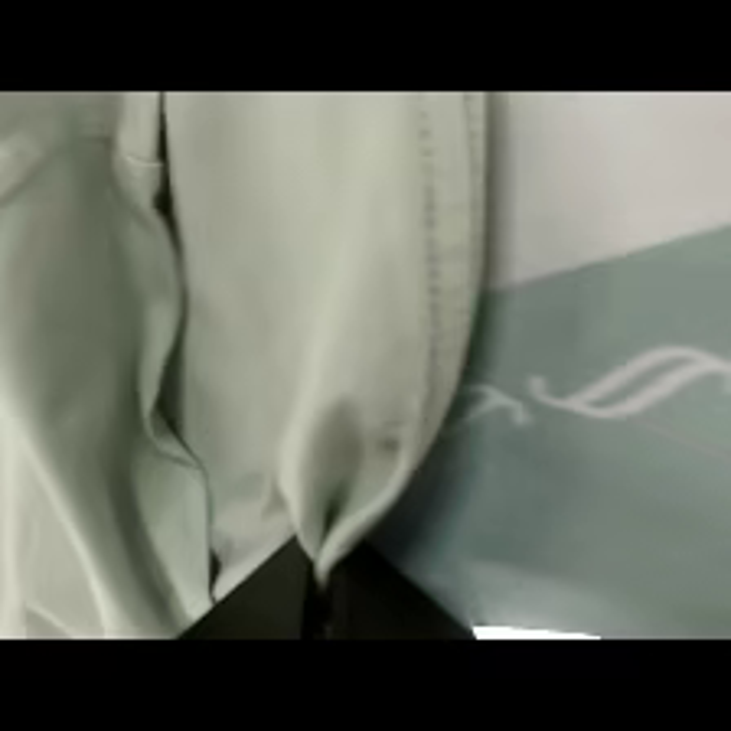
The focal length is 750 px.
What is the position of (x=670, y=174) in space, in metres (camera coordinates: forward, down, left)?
(0.097, -0.030, -0.046)

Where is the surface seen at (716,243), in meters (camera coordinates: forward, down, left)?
(0.097, -0.021, -0.052)

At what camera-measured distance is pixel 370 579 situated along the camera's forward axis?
5.75 inches

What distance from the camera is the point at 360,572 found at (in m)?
0.145

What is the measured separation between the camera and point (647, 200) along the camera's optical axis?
0.100 m

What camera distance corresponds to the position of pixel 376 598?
0.476ft

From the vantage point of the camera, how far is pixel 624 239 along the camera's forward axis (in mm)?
104

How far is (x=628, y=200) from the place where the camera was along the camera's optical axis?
0.102 m

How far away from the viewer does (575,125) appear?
102mm

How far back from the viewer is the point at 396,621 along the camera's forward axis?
0.445 feet

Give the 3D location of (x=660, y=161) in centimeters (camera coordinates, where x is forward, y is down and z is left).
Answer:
(9.7, -3.2, -4.4)

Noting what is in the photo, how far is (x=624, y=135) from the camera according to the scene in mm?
98
